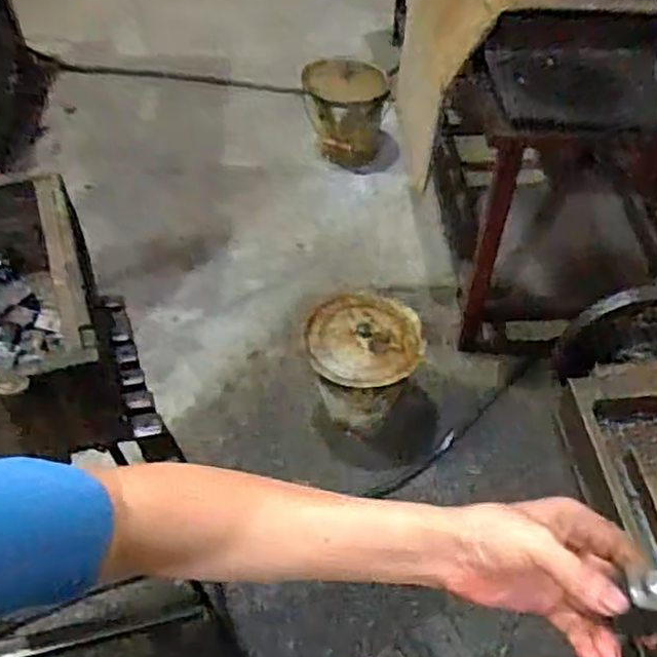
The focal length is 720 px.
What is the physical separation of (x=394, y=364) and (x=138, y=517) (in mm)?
1062

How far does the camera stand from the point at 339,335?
1498 millimetres

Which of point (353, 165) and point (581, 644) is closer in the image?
point (581, 644)

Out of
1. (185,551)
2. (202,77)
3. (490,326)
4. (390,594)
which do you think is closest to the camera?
(185,551)

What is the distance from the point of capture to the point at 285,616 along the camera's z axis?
1.334 meters

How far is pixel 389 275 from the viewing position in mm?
2062

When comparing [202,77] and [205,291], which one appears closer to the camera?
[205,291]

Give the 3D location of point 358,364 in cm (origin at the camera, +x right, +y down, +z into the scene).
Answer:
(6.4, 7.7, 145.8)

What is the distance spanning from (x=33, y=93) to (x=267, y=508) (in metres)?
2.223

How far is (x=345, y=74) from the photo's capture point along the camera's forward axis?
209.0 cm

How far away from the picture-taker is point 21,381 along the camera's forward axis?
25.68 inches

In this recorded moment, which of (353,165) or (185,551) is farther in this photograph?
(353,165)

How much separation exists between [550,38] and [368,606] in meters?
1.199

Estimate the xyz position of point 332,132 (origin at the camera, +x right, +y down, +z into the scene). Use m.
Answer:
(0.019, -0.577, 2.265)

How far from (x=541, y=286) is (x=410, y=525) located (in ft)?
6.159

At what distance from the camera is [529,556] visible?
1.268ft

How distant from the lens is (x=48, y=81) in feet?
7.794

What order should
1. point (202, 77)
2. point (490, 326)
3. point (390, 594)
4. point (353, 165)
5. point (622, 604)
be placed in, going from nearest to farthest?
1. point (622, 604)
2. point (390, 594)
3. point (490, 326)
4. point (353, 165)
5. point (202, 77)

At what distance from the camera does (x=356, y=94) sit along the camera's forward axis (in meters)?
2.087

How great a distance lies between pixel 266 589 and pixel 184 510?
39.36 inches

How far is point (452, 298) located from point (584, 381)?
1.303 metres

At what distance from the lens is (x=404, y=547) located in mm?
415

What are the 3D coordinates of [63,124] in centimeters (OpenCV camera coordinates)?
(-78.8, -59.8, 234.7)
